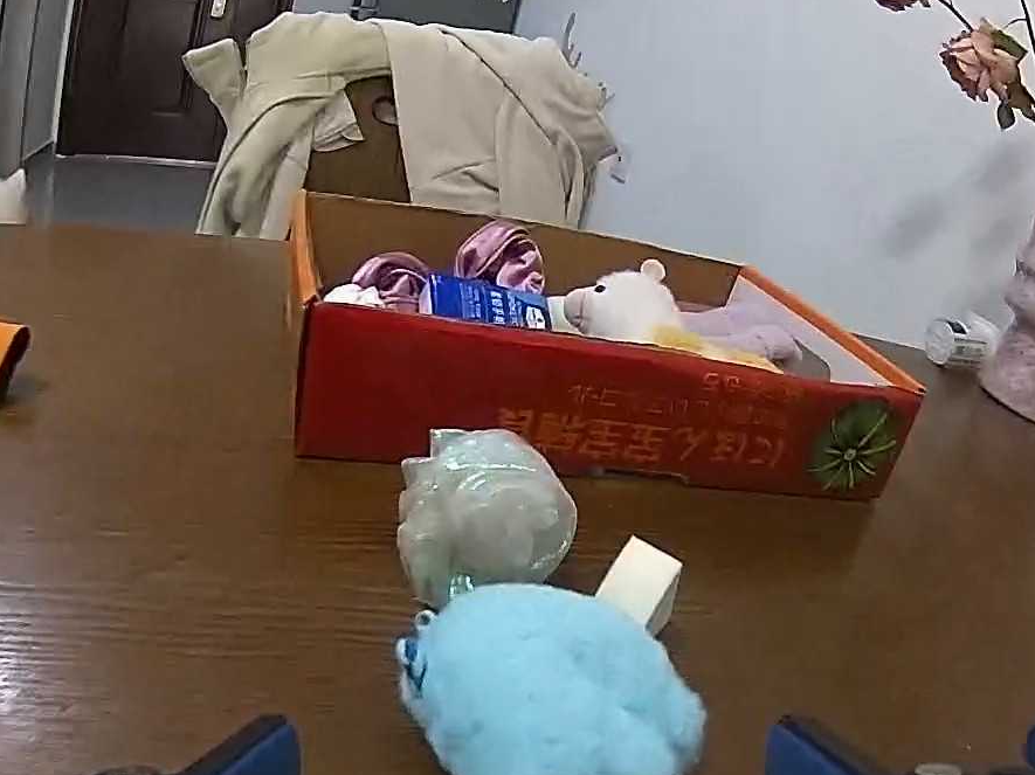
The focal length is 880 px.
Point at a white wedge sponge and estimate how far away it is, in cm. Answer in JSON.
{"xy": [643, 582], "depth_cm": 29.4}
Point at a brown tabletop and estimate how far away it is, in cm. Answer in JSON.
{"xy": [15, 553], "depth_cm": 26.6}
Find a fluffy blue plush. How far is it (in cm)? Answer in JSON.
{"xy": [559, 711], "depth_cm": 22.1}
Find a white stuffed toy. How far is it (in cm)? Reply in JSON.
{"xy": [629, 302], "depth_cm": 46.3}
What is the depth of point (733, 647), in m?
0.325
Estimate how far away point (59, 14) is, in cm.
335.2
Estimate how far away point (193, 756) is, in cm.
21.9
